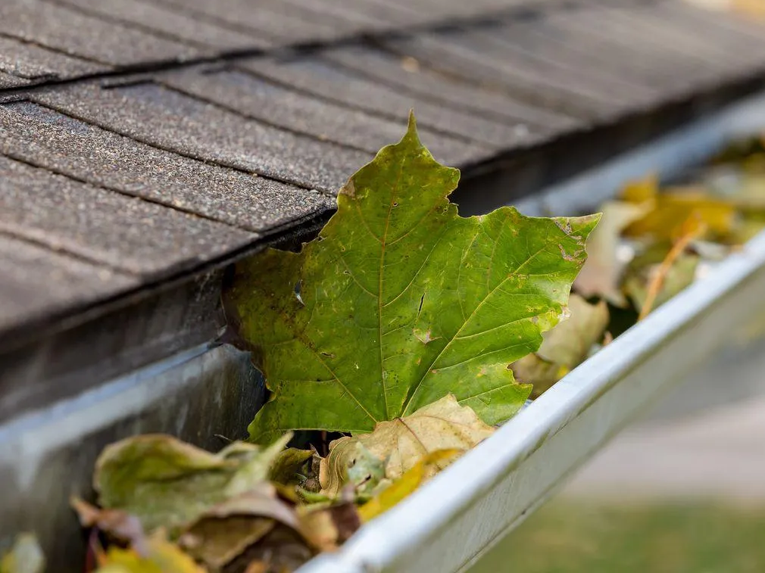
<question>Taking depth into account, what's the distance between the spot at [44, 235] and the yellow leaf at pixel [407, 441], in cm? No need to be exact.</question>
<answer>14 cm</answer>
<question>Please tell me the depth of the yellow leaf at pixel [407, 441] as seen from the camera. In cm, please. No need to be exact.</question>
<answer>55 cm</answer>
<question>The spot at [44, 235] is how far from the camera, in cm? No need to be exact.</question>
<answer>48 cm</answer>
